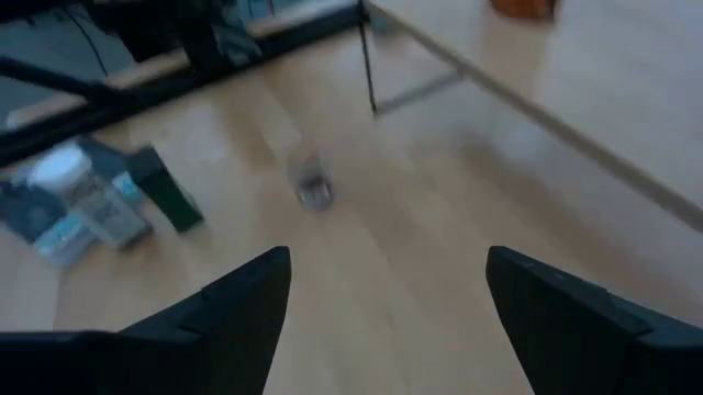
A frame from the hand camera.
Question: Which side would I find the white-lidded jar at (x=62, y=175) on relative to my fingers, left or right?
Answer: It's left for the white-lidded jar at (x=62, y=175).

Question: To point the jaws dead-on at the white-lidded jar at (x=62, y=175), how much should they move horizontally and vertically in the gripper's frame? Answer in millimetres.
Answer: It's 267 millimetres to the left and 34 millimetres down in the gripper's frame.

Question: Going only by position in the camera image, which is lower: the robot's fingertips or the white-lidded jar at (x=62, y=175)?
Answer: In the camera image, the robot's fingertips appear lower than the white-lidded jar at (x=62, y=175).

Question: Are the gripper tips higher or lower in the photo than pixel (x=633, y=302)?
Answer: The gripper tips are higher in the photo.

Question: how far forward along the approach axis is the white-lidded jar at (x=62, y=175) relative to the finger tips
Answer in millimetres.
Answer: Still 198 millimetres.

